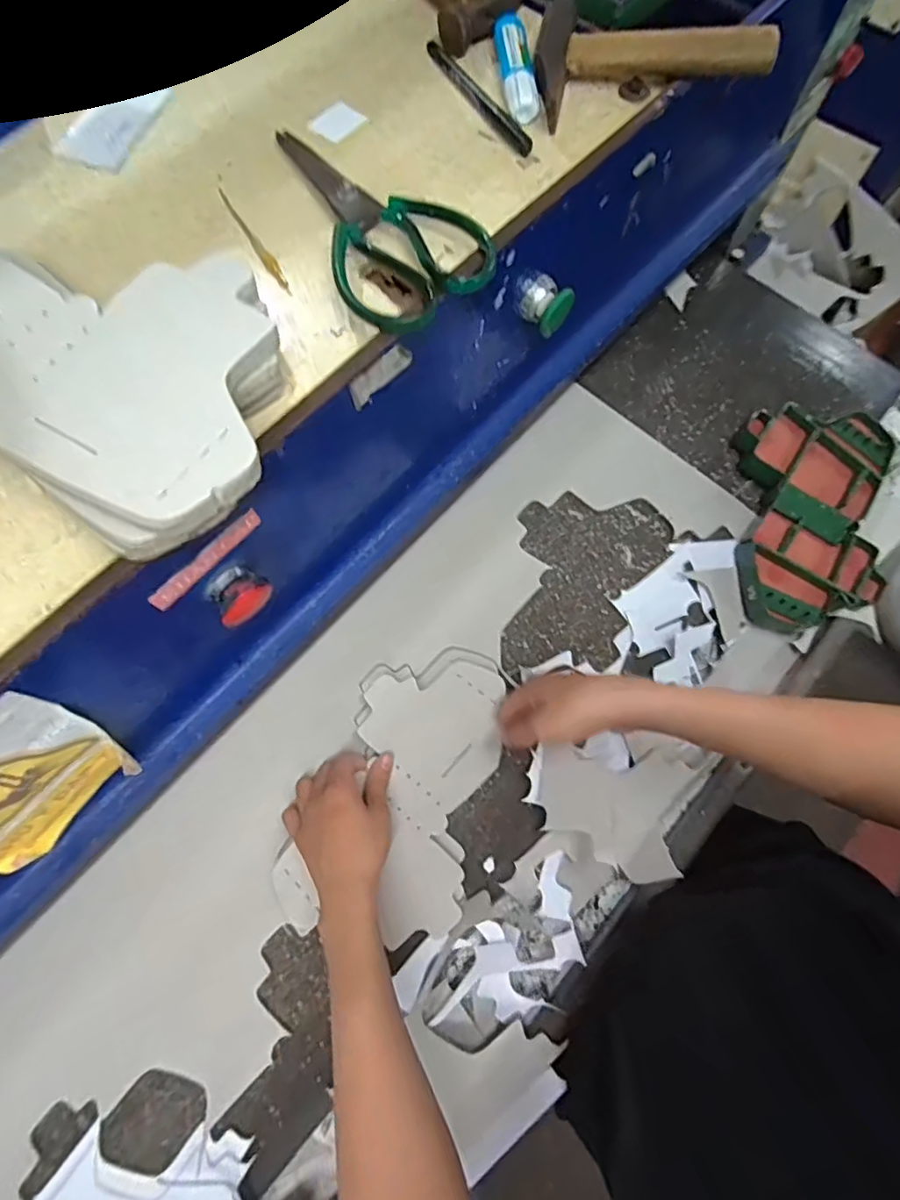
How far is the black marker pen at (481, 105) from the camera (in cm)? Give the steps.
Opposite edges: (426, 46), (531, 152)
Physical size parallel to the image plane ≈ 11.1 cm
Size in the image = √((531 − 426)² + (152 − 46)²) = 149 px
Focal length ≈ 590 px
Distance = focal length × physical size ÷ size in the image = 590 × 11.1 ÷ 149 = 44.0 cm
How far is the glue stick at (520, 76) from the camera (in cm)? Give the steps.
Opposite edges: (504, 13), (527, 126)
Physical size parallel to the image plane ≈ 8.6 cm
Size in the image = √((527 − 504)² + (126 − 13)²) = 115 px
Distance = focal length × physical size ÷ size in the image = 590 × 8.6 ÷ 115 = 44.1 cm
